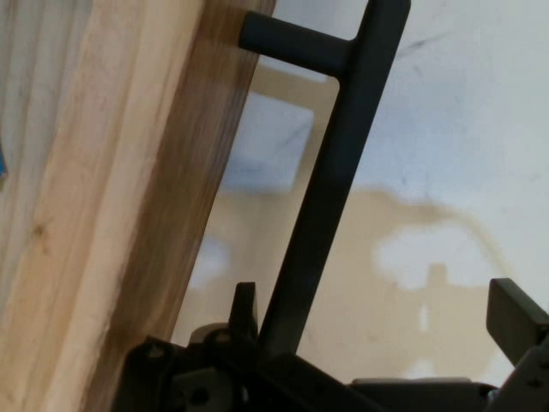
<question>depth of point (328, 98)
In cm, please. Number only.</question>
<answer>25.4</answer>
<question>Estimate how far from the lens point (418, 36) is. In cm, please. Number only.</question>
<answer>25.0</answer>
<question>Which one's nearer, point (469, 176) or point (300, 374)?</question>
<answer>point (300, 374)</answer>
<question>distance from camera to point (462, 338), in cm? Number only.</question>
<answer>25.0</answer>
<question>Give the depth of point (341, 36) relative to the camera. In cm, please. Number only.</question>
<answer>25.3</answer>
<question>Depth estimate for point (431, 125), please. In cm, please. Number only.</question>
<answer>25.0</answer>
